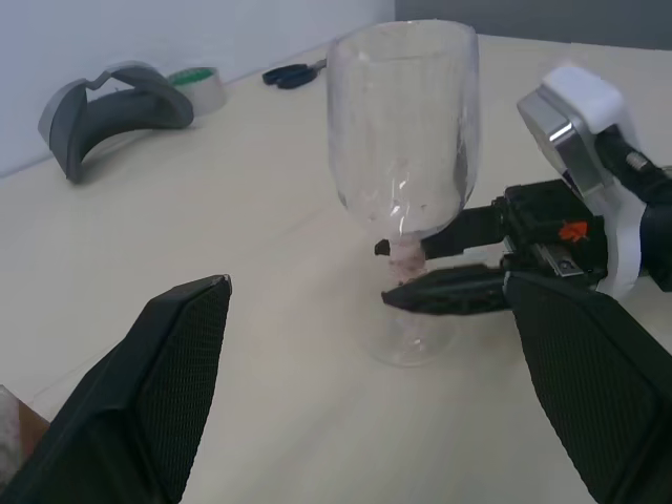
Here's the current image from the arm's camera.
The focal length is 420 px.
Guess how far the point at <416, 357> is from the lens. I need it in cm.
25 cm

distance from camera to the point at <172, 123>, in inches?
22 in

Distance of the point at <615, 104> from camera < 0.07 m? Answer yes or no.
No

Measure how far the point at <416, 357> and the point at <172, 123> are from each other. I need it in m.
0.48 m

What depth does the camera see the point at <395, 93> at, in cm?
15 cm

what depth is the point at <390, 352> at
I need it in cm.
26 cm

